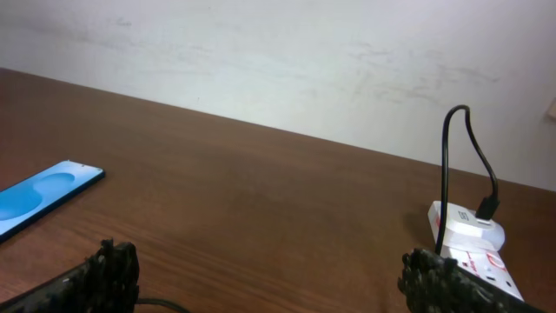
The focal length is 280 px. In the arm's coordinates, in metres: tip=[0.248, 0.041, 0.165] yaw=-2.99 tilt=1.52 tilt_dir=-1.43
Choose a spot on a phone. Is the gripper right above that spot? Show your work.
Phone: at (36, 196)
Spot straight below the gripper: below the image
Gap right in the image: about -0.282 m
Gap up in the image: about 0.214 m
Image right, in the arm's axes = (cos(yaw), sin(yaw)) = (cos(-2.99), sin(-2.99)) = (-0.989, -0.151)
Image up, in the arm's axes = (-sin(yaw), cos(yaw)) = (0.151, -0.989)
Move = gap right * image right + gap up * image up = -0.282 * (-0.989, -0.151) + 0.214 * (0.151, -0.989) = (0.311, -0.169) m
Target = tip + move = (0.248, 0.041) + (0.311, -0.169) = (0.559, -0.128) m
Distance to move = sqrt(0.311^2 + (-0.169)^2) = 0.354 m
Lined up (within 0.02 m)? 0.354 >= 0.02, so no
